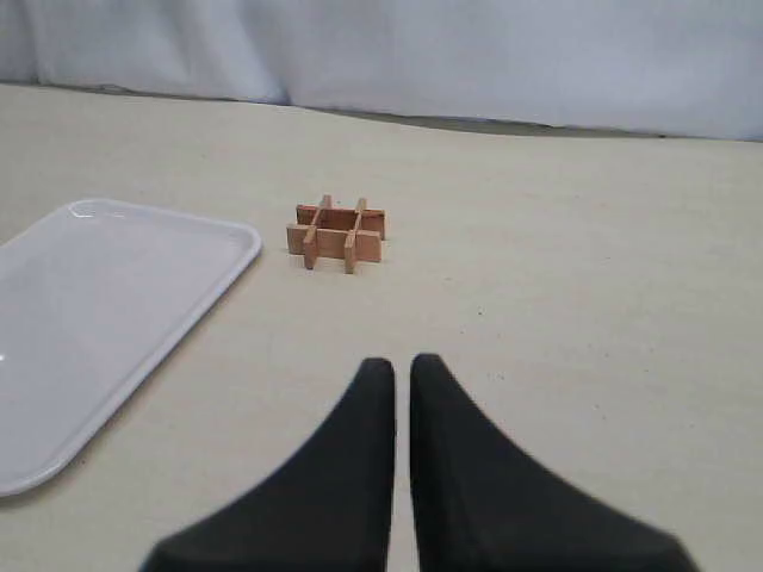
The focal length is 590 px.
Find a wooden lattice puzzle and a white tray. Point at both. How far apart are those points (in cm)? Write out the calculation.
Wooden lattice puzzle: pixel (327, 231), depth: about 45.9 cm
White tray: pixel (107, 280), depth: about 44.3 cm
Offset across the image: about 16.7 cm
Depth offset = 45.9 - 44.3 = 1.6 cm
Straight-line distance = sqrt(offset across the image^2 + depth offset^2) = sqrt(16.7^2 + 1.6^2) = 16.8 cm
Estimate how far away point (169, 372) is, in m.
0.37
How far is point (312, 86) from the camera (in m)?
0.71
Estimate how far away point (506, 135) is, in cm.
66.2
